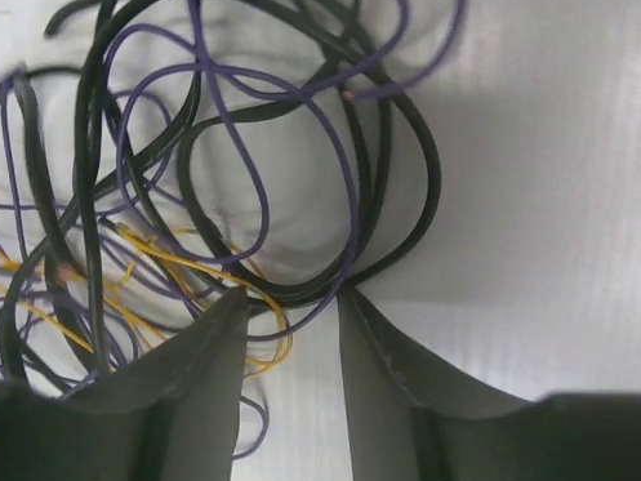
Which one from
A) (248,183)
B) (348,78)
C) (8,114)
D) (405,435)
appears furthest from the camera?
(8,114)

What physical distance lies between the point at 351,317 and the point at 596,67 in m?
0.081

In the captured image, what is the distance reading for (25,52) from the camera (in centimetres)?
17.0

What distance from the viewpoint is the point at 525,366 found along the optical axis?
5.81 inches

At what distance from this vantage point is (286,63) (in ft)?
0.460

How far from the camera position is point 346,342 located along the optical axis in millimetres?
140

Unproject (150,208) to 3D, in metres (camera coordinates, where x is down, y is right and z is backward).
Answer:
(-0.011, -0.055, -0.160)

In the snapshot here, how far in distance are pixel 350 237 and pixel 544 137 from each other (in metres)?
0.056

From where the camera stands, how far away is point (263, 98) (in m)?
0.140

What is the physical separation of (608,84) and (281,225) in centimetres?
9.3

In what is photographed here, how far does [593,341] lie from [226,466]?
0.101 meters

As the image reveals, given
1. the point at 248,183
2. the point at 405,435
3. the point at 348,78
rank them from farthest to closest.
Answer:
the point at 248,183 > the point at 348,78 > the point at 405,435

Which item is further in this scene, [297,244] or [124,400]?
[297,244]

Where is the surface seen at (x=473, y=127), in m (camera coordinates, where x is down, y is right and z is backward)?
(-0.029, 0.039, -0.130)

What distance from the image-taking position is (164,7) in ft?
0.481

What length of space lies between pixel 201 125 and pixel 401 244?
68 mm

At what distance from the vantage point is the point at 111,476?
5.1cm

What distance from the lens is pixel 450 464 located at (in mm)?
51

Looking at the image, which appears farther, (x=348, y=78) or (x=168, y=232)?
(x=168, y=232)

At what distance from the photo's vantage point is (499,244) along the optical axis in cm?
13.8

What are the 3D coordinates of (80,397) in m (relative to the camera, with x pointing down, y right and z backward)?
(0.022, -0.034, -0.069)

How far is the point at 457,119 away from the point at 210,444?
0.316ft
